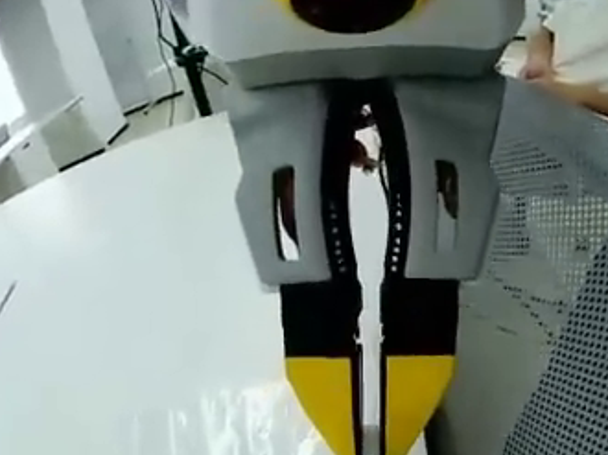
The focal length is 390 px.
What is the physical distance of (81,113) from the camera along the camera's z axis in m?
3.627

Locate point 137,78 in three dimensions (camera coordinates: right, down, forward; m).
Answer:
(-2.229, -2.014, 4.563)

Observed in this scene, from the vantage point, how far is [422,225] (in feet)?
0.342

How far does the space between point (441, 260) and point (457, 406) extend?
15.6 cm

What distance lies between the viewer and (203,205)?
487mm

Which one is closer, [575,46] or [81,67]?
[575,46]

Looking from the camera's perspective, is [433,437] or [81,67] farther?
[81,67]

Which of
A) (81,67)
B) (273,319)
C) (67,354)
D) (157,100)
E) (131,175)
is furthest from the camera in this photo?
(157,100)

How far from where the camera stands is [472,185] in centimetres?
10.1

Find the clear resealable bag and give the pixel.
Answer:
(164,420)

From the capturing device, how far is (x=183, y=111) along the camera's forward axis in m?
4.064

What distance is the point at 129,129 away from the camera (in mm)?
4273

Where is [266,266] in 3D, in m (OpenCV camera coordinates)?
(-0.011, 0.011, 0.115)

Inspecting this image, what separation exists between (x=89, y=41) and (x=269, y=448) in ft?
16.370

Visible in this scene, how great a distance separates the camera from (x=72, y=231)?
56.7cm

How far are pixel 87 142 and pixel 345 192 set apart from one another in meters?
4.561

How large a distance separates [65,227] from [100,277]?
248 millimetres

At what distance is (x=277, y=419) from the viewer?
231 millimetres
